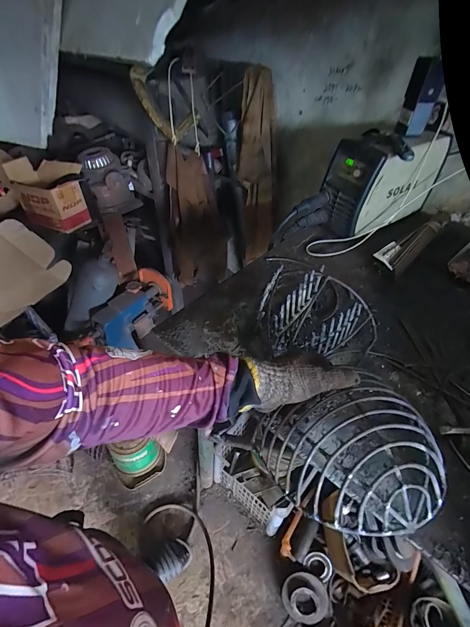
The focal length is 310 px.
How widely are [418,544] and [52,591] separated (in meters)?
0.401

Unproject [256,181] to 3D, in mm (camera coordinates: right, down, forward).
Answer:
(78, -487, 1153)

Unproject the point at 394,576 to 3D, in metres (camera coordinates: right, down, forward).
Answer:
(0.467, 0.772, 0.921)

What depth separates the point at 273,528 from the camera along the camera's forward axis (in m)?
1.053

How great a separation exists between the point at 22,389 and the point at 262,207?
1158mm

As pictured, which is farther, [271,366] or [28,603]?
[271,366]

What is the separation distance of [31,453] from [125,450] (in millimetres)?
989

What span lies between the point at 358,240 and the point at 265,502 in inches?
35.04

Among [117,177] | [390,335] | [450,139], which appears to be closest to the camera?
[390,335]

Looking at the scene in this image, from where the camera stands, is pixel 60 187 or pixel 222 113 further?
pixel 222 113

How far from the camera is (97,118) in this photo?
1651mm

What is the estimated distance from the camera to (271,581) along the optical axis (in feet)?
3.346

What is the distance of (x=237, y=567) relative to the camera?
1047mm

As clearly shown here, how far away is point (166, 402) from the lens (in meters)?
0.341

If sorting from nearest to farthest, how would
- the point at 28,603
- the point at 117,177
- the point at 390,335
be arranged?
1. the point at 28,603
2. the point at 390,335
3. the point at 117,177

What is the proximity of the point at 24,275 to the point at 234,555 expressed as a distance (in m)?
1.165

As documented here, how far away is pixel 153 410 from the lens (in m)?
0.336

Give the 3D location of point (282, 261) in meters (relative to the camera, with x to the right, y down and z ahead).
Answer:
(0.120, -0.131, 0.786)

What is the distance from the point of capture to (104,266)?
1234 millimetres

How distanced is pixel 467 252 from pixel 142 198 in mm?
1200

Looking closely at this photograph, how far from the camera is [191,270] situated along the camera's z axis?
4.162ft

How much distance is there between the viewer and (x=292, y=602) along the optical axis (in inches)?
37.01

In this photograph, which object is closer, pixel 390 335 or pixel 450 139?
pixel 390 335
